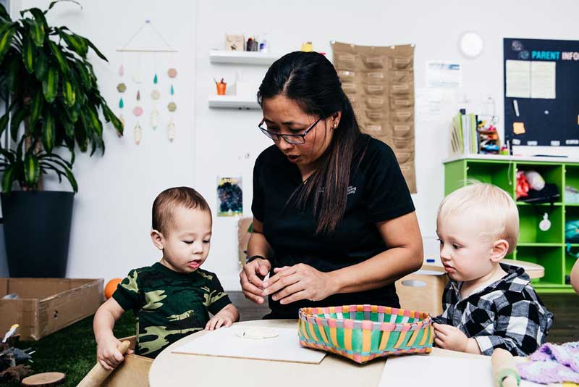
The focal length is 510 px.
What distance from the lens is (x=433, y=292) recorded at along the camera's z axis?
1.80 meters

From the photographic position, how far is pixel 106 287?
3.33 m

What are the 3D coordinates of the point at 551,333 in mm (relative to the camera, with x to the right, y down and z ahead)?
(1320, 706, 2596)

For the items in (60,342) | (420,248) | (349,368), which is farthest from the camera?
(60,342)

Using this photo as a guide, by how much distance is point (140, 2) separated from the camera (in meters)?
3.93

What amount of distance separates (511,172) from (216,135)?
2.30 m

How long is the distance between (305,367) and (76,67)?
323 cm

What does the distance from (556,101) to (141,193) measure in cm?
350

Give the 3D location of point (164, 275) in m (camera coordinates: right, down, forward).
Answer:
(-0.30, 0.20, 1.24)

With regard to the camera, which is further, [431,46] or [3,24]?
[431,46]

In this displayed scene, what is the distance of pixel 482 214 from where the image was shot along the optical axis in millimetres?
1096

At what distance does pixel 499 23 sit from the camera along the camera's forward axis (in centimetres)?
431

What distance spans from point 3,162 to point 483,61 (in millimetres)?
3779

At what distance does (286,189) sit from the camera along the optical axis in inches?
49.9

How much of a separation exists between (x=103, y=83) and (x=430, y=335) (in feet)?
12.0

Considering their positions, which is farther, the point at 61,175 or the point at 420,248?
the point at 61,175

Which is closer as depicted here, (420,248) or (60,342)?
(420,248)

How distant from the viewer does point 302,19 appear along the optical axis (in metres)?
4.11

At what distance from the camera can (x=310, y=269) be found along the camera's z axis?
98 cm

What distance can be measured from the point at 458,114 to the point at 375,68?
76cm

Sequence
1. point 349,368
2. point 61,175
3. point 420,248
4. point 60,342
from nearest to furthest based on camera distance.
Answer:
point 349,368
point 420,248
point 60,342
point 61,175

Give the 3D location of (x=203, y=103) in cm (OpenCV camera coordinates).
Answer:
(-67, -70, 402)

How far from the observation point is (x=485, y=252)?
1.10 m
